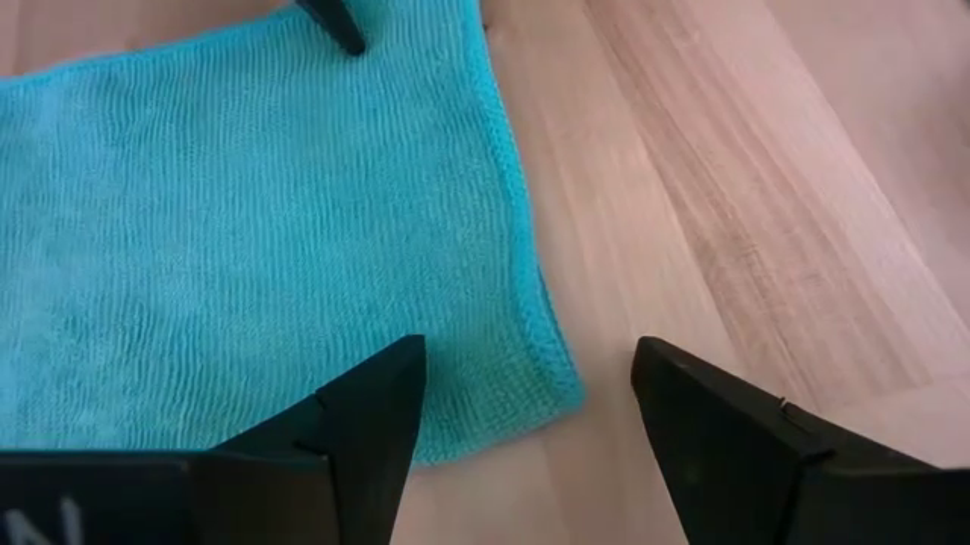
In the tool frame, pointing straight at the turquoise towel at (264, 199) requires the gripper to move up.
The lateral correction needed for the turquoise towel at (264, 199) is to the left.
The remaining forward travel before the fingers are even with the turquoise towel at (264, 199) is 1.5 in.
